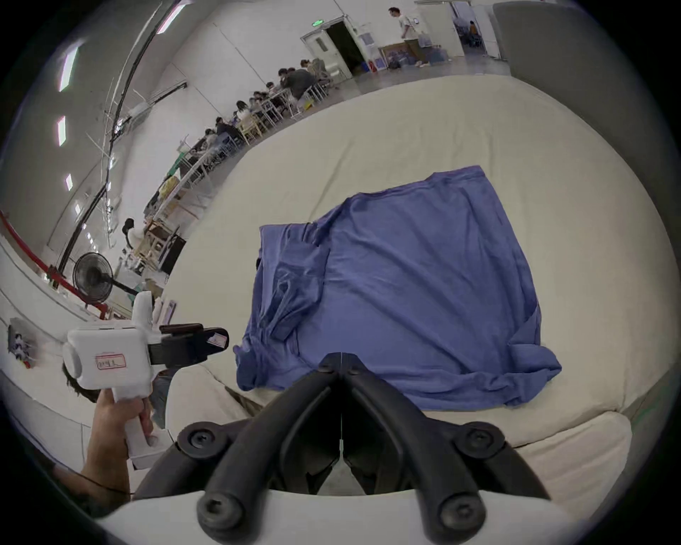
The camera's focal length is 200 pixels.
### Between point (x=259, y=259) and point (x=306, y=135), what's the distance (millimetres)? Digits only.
738

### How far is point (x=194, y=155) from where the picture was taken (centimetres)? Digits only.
491.9

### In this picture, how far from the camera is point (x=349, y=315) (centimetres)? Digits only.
29.2

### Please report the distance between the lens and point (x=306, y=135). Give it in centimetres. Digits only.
81.9

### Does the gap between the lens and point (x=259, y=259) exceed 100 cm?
no

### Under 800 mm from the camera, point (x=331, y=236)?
yes

